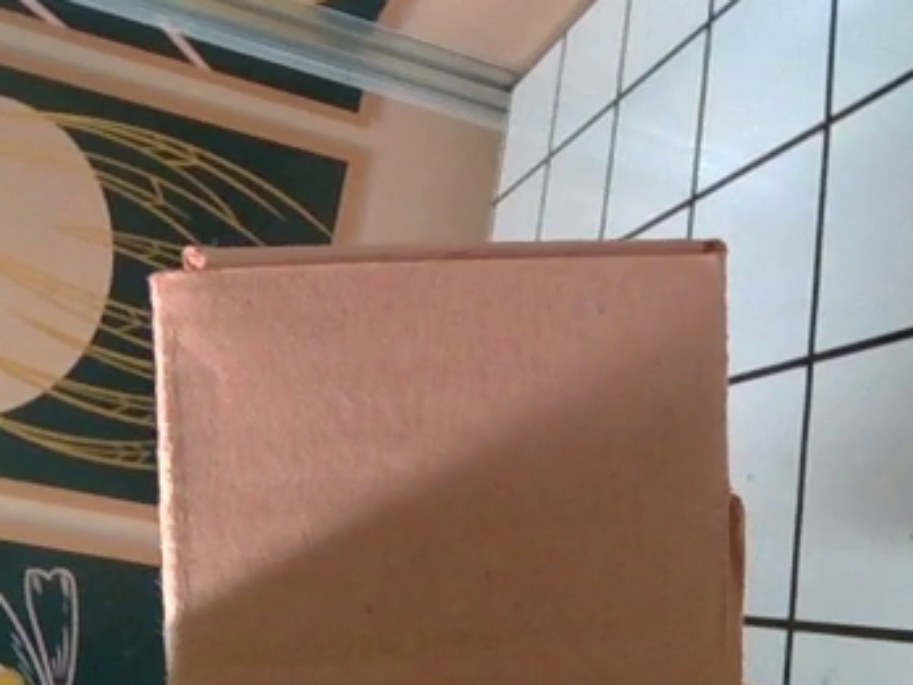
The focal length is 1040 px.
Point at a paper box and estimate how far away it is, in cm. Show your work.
Pixel: (449, 565)
Edge pixels: (168, 627), (737, 611)
Span in pixels = √((737 − 168)² + (627 − 611)²) = 569 px
Physical span ≈ 4.1 cm
Distance = focal length × physical span / span in pixels = 1040 × 4.1 / 569 = 7.5 cm
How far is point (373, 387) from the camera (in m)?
0.07
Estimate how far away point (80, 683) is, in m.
0.74
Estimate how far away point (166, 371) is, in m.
0.07
